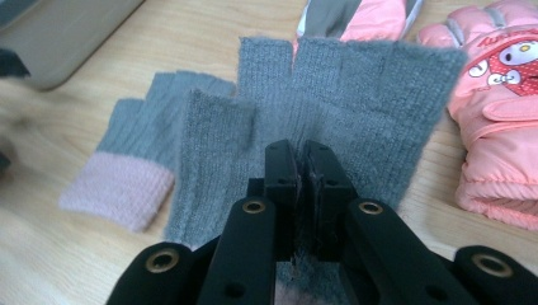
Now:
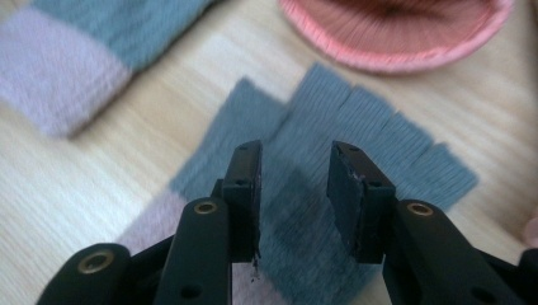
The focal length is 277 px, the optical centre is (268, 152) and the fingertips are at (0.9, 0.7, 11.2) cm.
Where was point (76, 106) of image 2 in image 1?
[147, 206]
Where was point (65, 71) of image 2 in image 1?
[134, 185]
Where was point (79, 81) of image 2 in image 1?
[145, 189]
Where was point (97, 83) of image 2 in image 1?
[156, 187]
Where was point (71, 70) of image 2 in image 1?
[138, 183]
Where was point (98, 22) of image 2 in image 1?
[146, 148]
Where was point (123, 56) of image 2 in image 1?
[168, 165]
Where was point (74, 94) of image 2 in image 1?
[144, 199]
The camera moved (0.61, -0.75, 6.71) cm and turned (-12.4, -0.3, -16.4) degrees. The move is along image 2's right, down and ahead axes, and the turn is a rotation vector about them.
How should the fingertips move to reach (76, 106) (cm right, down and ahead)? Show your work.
Same point in image 1: (147, 206)
Lens distortion: small
With the camera's turn undone = (147, 206) rotated by (12.4, 0.3, 16.4) degrees = (148, 110)
Disparity in x = 148 − 76 = 72 px
Pixels from centre = 148 − 268 = -120 px
Depth = (focal length × move right − pixels from centre × move ahead) ÷ disparity = (277 × 0.61 − (-120) × 6.71) ÷ 72 = (168.97 − (-805.2)) ÷ 72 = 974.17 ÷ 72 = 13.5 cm
Right of the camera ≈ -9.5 cm
Down from the camera ≈ -2.3 cm
From the fingertips = (right, down, depth) − fingertips = (-9.5, -2.3, 13.5) − (0.9, 0.7, 11.2) = (-10.4, -3.0, 2.3) cm
Between the fingers? no
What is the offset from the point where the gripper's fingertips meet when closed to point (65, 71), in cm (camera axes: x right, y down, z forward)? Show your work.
Same point in image 1: (134, 185)
Lens distortion: small
With the camera's turn undone = (134, 185) rotated by (12.4, 0.3, 16.4) degrees = (139, 86)
Disparity in x = 139 − 65 = 74 px
Pixels from centre = 139 − 268 = -129 px
Depth = (focal length × move right − pixels from centre × move ahead) ÷ disparity = (277 × 0.61 − (-129) × 6.71) ÷ 74 = (168.97 − (-865.59)) ÷ 74 = 1034.56 ÷ 74 = 14.0 cm
Right of the camera ≈ -10.4 cm
Down from the camera ≈ -4.1 cm
From the fingertips = (right, down, depth) − fingertips = (-10.4, -4.1, 14.0) − (0.9, 0.7, 11.2) = (-11.3, -4.8, 2.8) cm
Between the fingers? no
